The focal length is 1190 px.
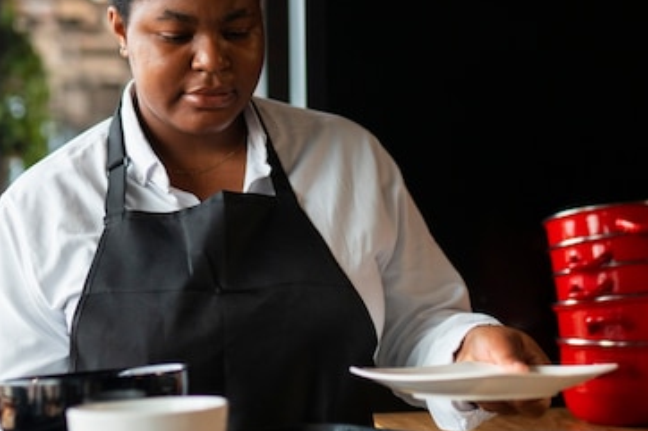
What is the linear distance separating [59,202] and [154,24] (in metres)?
0.26

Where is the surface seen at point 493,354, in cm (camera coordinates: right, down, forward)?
(20, 16, 136)

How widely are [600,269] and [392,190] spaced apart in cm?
46

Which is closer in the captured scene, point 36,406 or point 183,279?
point 36,406

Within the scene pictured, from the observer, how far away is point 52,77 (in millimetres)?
6394

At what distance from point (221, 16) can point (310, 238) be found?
315 mm

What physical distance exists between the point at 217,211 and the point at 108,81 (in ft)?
17.5

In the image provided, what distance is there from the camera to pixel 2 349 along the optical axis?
59.3 inches

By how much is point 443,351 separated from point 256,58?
0.45m

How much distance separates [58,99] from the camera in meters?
6.43

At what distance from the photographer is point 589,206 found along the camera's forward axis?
2105 millimetres

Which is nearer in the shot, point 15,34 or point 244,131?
point 244,131

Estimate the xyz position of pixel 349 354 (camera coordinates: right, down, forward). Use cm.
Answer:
(3, 18, 157)

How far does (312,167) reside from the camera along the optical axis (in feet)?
5.49

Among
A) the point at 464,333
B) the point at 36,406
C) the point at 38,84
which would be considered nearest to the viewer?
the point at 36,406

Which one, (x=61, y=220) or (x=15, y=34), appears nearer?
(x=61, y=220)

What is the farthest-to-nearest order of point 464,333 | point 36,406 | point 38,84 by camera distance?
point 38,84 → point 464,333 → point 36,406

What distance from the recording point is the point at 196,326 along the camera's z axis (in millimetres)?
1527

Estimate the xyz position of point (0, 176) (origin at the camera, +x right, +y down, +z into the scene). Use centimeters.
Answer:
(-166, -20, 625)

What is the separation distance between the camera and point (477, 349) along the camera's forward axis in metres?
1.41

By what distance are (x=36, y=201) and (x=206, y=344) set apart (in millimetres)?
289

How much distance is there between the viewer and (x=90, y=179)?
5.25 feet

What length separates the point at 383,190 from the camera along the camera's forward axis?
5.55 ft
